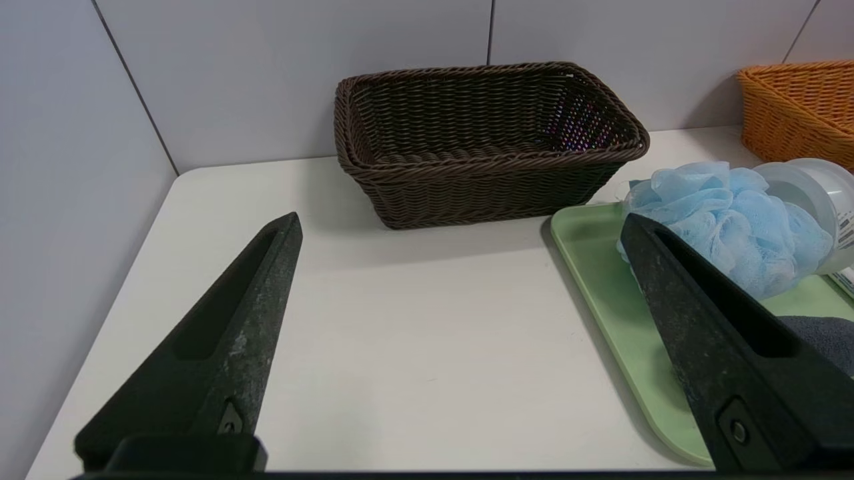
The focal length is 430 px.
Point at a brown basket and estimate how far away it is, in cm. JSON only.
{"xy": [476, 144], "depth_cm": 56.5}
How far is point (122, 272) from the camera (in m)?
0.44
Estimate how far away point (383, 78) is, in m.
0.50
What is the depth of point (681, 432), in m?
0.30
